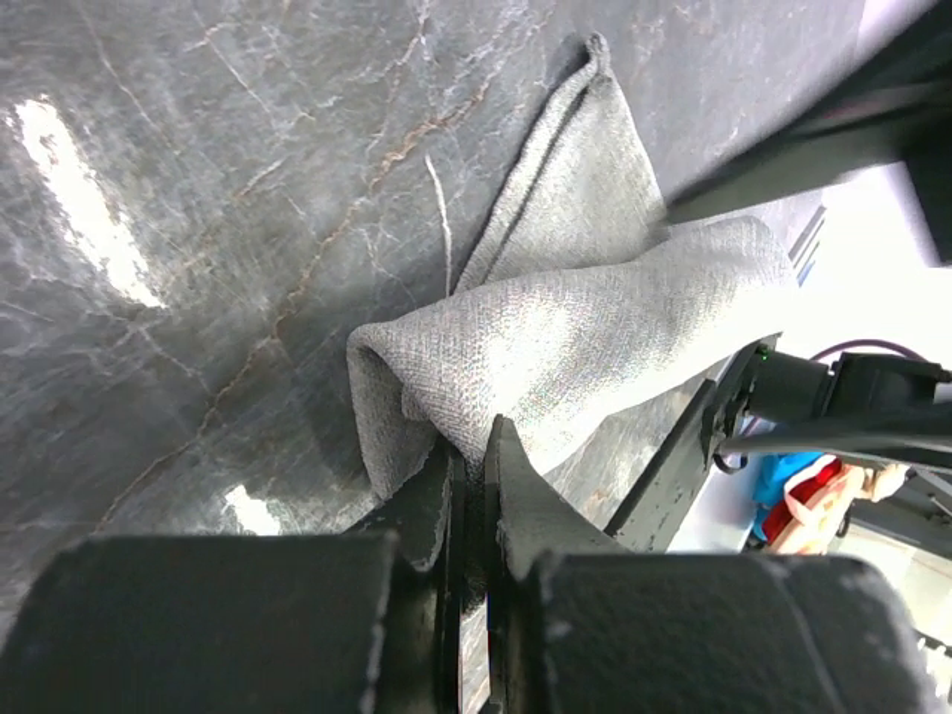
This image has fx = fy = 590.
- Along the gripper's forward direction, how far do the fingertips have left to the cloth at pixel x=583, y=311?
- Roughly 38 millimetres.
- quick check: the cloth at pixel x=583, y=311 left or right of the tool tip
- Right.
